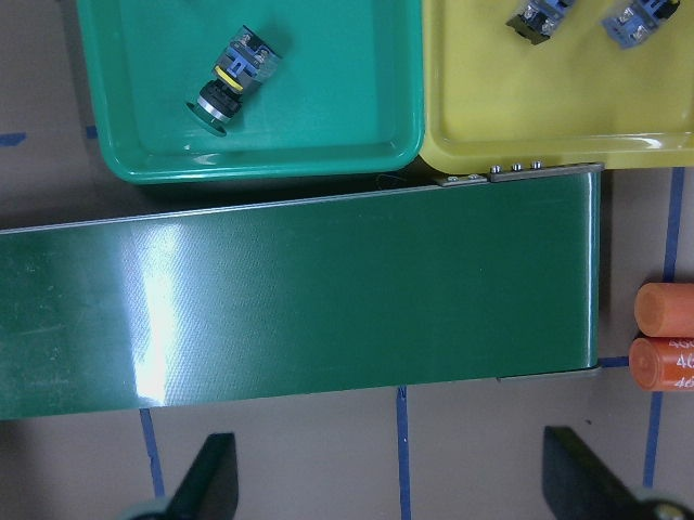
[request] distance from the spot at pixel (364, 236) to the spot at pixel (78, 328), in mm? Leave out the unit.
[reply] 229
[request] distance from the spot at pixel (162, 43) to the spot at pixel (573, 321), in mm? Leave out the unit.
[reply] 383
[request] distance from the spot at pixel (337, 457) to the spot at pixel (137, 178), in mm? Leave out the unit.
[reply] 314
